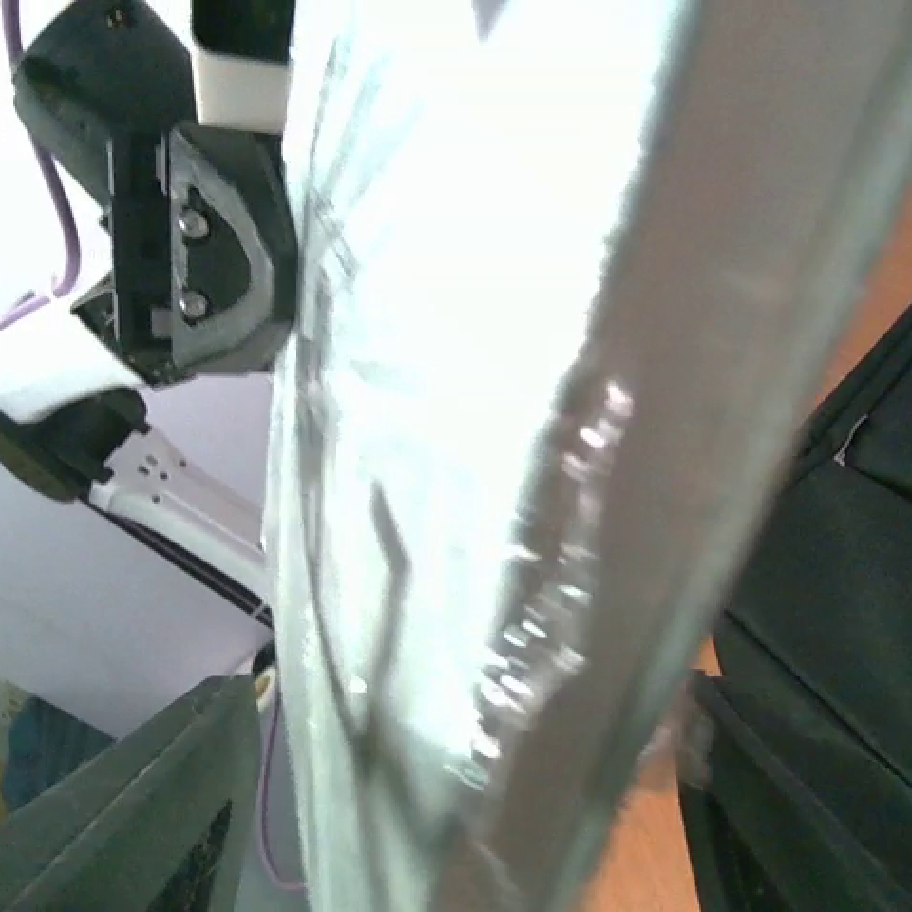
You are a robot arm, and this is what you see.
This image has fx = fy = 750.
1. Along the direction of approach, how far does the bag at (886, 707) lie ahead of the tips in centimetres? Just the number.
16.3
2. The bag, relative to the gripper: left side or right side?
right
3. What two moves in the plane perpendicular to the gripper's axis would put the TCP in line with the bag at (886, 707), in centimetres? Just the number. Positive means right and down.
[17.4, 15.7]
